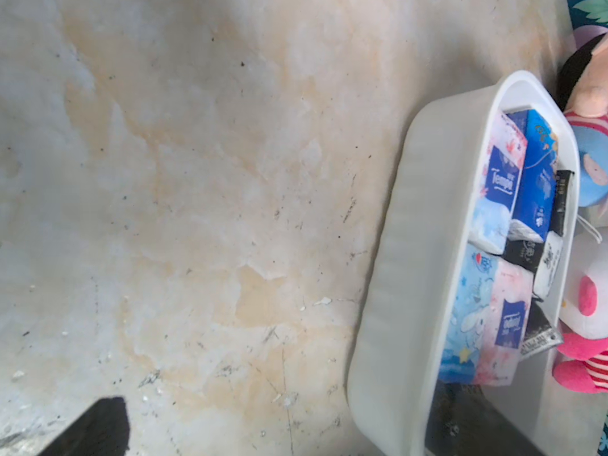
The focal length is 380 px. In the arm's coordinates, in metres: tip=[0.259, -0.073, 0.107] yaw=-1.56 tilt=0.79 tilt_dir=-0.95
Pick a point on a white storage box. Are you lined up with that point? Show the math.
White storage box: at (424, 237)
Going straight down, the gripper lands at: (163, 313)
Error right in the picture ≈ 0.129 m
Error up in the picture ≈ 0.025 m
Picture right, in the arm's axes = (cos(yaw), sin(yaw)) = (cos(-1.56), sin(-1.56)) = (0.011, -1.000)
Picture up, in the arm's axes = (-sin(yaw), cos(yaw)) = (1.000, 0.011)
Move = error right · picture right + error up · picture up = 0.129 · (0.011, -1.000) + 0.025 · (1.000, 0.011) = (0.026, -0.129) m
New position = tip + move = (0.259, -0.073) + (0.026, -0.129) = (0.285, -0.202) m
Length of the move = √(0.026² + (-0.129)²) = 0.132 m
Lined up (within 0.02 m)? 0.132 ≥ 0.02, so no
